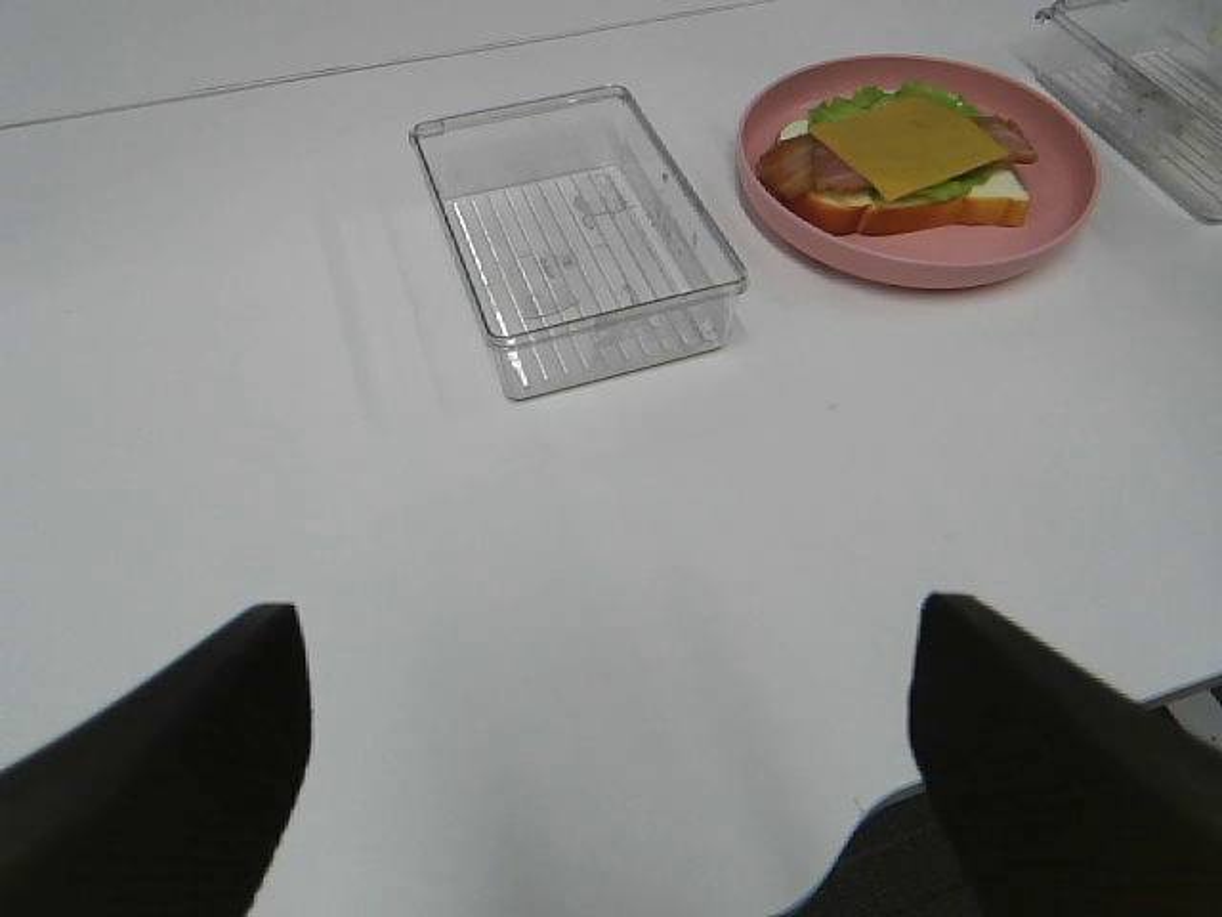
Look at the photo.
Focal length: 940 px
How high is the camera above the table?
0.356 meters
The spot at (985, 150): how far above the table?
0.034 meters
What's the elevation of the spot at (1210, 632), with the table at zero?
0.000 meters
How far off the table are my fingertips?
0.244 meters
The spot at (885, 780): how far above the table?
0.000 meters
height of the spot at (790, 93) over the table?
0.023 meters
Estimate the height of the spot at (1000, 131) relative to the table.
0.031 meters
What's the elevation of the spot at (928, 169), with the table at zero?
0.033 meters
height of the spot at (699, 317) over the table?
0.027 meters
